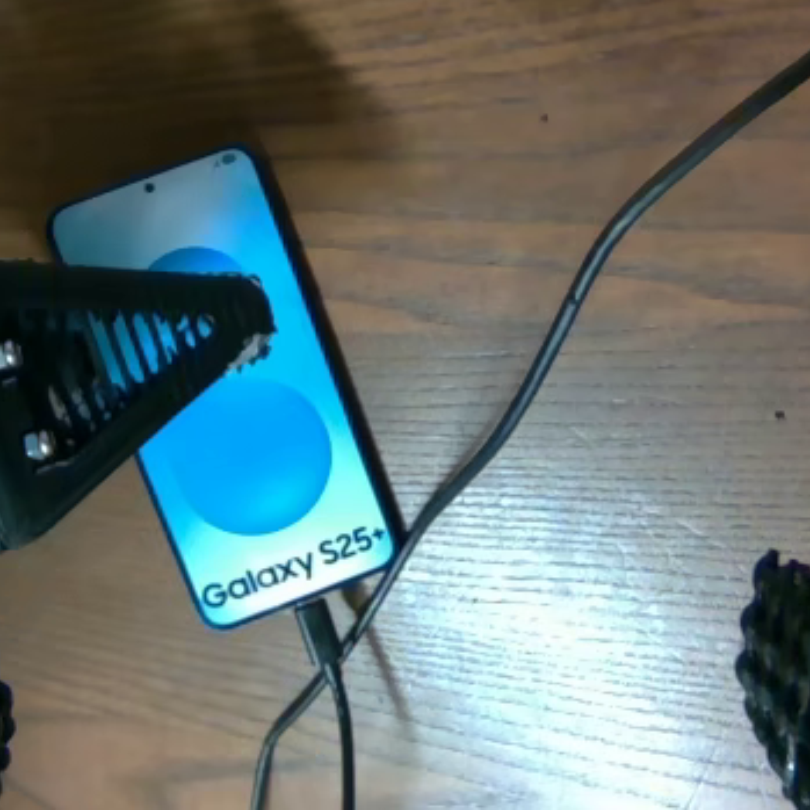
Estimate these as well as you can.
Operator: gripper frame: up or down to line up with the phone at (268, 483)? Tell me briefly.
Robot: You'd move down.
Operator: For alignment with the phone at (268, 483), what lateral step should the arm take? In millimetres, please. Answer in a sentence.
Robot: Laterally, the phone at (268, 483) lies away from the gripper tips by 30 mm to the left.
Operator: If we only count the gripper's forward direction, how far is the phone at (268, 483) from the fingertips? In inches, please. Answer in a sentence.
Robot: The forward offset of the phone at (268, 483) from the gripper's fingertips along the gripper's pointing direction is 6.6 in.
